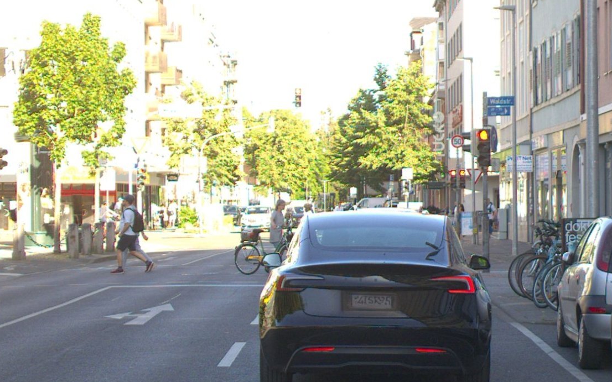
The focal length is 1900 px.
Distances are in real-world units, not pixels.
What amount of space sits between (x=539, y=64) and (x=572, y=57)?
13450mm

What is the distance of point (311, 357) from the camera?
1416 centimetres

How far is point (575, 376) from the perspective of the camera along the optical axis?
16838 mm

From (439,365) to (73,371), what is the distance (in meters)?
4.09

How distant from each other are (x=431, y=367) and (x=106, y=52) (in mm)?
46834

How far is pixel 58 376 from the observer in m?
16.4

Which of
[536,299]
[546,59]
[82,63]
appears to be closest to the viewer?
[536,299]

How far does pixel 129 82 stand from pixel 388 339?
177 ft

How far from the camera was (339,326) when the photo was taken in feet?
46.6

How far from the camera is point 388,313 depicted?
1414 centimetres

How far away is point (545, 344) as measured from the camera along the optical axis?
20.1 m

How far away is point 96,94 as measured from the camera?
195 feet

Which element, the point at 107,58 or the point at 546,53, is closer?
the point at 107,58

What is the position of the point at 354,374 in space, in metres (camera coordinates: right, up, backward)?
(0.37, -1.37, -14.23)

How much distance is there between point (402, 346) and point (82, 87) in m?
46.1

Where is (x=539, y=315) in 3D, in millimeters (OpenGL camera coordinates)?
(3085, -1629, -24898)

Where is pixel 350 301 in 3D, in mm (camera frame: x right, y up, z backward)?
(324, -801, -13825)

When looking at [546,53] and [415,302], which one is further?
[546,53]

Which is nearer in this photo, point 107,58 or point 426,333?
point 426,333

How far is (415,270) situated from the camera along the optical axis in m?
14.3

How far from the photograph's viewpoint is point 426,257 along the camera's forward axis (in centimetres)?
1424

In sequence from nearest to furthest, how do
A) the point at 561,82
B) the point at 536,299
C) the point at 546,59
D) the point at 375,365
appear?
the point at 375,365 < the point at 536,299 < the point at 561,82 < the point at 546,59

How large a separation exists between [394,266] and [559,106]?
52.8 metres
